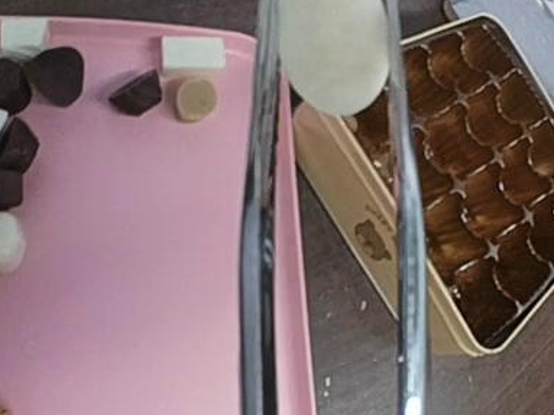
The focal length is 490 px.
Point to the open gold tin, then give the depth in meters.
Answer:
(355, 233), 0.280 meters

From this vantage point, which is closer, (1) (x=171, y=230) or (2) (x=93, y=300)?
(2) (x=93, y=300)

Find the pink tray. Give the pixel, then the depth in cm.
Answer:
[130,365], 22.8 cm

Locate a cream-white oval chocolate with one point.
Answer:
(333, 32)

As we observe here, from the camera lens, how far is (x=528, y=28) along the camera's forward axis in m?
0.421

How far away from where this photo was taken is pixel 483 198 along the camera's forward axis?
27.9 centimetres

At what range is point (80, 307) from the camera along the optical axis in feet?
0.744

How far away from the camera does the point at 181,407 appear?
230 mm

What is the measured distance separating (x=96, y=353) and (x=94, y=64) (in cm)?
15.7

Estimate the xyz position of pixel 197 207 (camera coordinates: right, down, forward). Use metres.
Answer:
(-0.043, 0.000, 0.261)

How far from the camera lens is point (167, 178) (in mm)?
259

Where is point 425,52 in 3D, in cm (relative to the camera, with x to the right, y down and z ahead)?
(9.1, -9.8, 28.4)

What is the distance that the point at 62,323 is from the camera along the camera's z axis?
222 millimetres

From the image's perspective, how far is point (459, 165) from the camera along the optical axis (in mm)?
278

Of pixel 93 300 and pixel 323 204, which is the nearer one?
pixel 93 300

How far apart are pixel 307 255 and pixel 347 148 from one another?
0.069 metres

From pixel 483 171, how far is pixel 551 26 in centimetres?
29.0

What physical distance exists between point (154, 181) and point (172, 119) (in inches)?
1.50

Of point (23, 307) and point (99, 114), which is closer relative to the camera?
point (23, 307)

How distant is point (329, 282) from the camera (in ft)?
0.916
